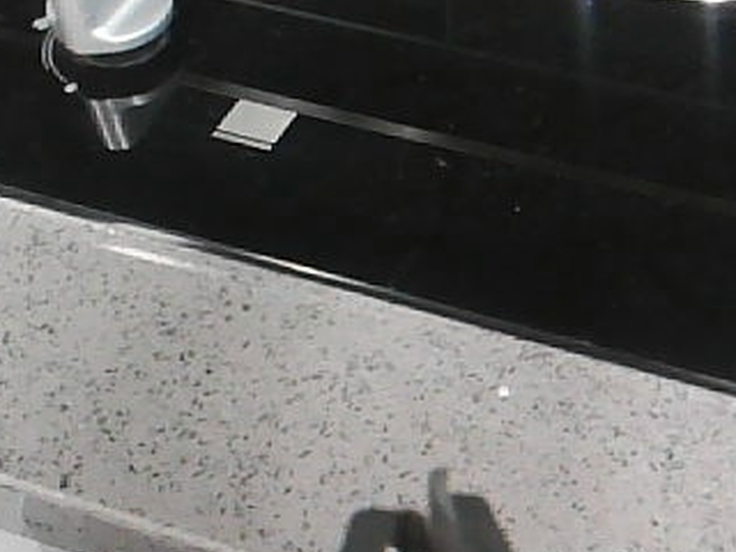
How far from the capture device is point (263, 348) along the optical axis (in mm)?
325

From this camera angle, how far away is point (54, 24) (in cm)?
37.1

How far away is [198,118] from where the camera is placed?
37.3cm

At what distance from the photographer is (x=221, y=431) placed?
31.0cm

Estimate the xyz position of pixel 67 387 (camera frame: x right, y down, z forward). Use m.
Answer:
(-0.084, 0.031, 0.320)

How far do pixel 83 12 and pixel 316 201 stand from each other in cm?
9.6

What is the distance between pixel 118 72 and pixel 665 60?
0.185 m

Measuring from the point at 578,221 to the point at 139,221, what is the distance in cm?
13.5

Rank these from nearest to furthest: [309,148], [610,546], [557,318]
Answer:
[610,546] → [557,318] → [309,148]

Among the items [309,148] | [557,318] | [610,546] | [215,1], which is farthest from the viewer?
[215,1]

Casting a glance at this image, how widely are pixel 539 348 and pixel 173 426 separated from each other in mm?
104

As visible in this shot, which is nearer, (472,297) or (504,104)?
(472,297)

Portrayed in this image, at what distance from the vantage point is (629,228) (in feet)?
1.112

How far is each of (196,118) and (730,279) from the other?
176mm

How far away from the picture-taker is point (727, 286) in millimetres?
325

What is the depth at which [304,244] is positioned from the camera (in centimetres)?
34.2

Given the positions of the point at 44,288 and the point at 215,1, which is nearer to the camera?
the point at 44,288

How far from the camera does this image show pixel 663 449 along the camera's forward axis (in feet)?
0.986

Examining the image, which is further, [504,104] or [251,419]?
[504,104]

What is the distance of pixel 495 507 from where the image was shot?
11.54 inches

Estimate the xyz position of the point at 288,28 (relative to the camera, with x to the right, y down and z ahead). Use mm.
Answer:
(-28, -86, 398)

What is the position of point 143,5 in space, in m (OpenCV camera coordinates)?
(-0.074, -0.089, 0.379)

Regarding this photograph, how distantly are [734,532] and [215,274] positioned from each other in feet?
0.535
